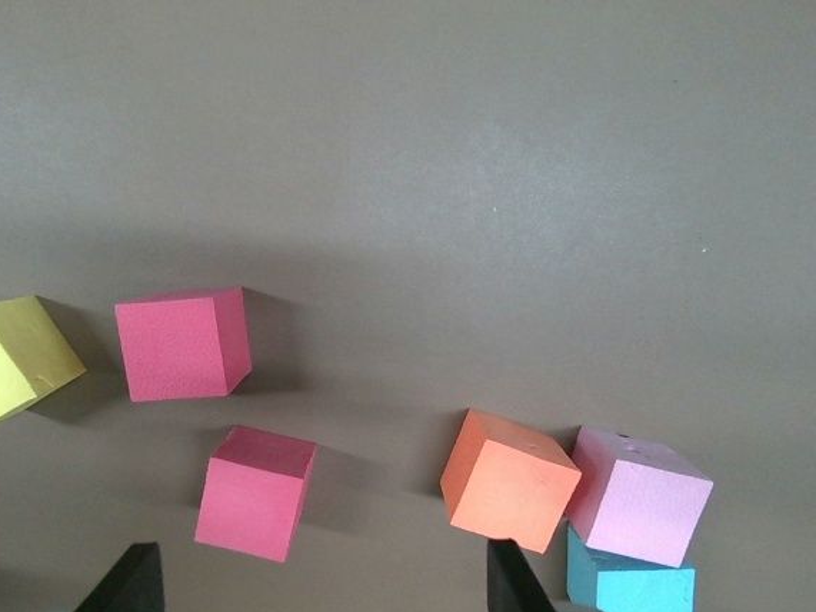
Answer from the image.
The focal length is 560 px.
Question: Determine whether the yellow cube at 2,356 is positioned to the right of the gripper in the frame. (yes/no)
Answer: No

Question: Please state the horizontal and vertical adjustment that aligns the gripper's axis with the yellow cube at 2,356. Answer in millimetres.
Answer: Left 204 millimetres, then up 33 millimetres

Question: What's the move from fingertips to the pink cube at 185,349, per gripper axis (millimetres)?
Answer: Left 91 millimetres, then up 39 millimetres, then forward 165 millimetres

